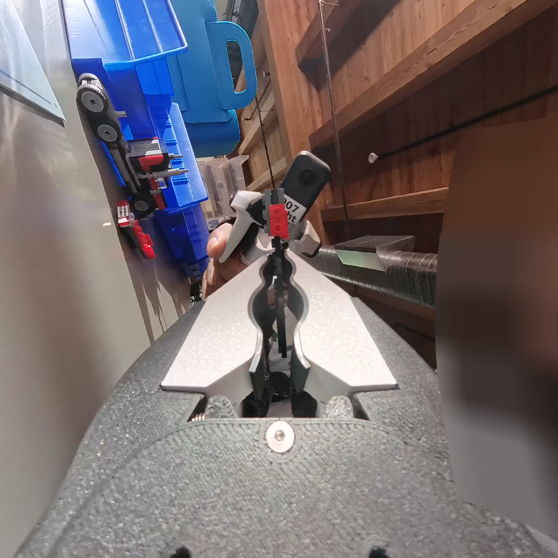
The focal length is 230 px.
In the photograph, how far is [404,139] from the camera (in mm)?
2719

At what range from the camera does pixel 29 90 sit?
117mm

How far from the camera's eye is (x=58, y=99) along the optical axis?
15.5 cm

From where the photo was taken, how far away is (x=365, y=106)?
2723 mm

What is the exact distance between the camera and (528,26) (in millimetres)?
1651

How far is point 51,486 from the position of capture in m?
0.067

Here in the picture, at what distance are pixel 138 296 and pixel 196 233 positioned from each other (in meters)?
0.480

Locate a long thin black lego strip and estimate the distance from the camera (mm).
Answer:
[280,302], 134 mm

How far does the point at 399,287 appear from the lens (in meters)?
2.120

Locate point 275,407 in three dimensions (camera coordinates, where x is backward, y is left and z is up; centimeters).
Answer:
(-16.7, 0.3, -9.2)

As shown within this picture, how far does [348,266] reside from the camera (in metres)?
2.806

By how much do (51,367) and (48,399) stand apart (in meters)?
0.011

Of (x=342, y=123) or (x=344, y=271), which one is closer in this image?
(x=344, y=271)

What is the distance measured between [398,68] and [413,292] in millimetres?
2152

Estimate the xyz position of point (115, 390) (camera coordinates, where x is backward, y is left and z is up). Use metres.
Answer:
(-0.063, 0.044, -0.030)

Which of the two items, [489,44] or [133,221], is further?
[489,44]

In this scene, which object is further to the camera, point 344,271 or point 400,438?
point 344,271

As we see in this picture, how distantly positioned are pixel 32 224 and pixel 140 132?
0.761 ft

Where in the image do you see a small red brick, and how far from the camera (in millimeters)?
[278, 222], 123 millimeters
